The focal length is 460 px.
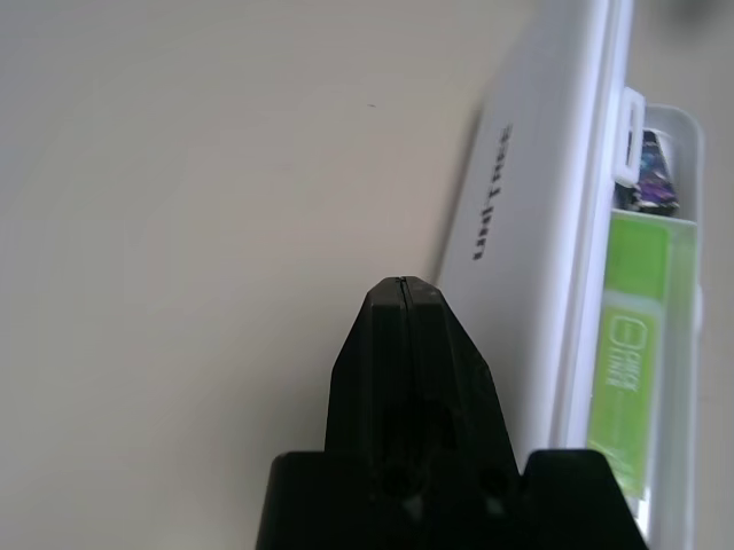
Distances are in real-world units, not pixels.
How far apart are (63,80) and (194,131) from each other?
11.3cm

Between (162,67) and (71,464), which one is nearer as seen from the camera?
(71,464)

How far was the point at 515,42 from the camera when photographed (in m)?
0.263

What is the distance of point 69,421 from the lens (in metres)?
0.196

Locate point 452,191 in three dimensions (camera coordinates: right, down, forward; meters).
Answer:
(0.042, -0.041, 0.223)

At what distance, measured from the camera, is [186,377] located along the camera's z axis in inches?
7.81

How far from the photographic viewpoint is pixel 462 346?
87 mm

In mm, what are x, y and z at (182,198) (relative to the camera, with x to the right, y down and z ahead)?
(-97, -40, 240)

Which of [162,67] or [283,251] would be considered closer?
[283,251]

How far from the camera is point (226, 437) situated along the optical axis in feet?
0.608

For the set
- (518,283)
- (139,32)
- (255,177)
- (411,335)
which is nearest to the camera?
(411,335)

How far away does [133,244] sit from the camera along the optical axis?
23.2 centimetres

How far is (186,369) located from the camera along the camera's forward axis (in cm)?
20.0

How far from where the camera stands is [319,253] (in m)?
0.217

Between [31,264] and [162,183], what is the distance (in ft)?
0.255

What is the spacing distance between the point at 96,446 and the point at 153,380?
0.110 feet

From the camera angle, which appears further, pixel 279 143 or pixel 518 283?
pixel 279 143

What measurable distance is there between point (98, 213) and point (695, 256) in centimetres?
28.8

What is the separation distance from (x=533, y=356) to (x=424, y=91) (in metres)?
0.196

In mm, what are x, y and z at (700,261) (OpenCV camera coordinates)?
(140, -5, 189)

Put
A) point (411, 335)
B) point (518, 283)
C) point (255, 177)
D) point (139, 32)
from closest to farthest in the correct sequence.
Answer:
point (411, 335), point (518, 283), point (255, 177), point (139, 32)

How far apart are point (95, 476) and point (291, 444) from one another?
0.271 ft

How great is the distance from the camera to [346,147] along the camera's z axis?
0.246m
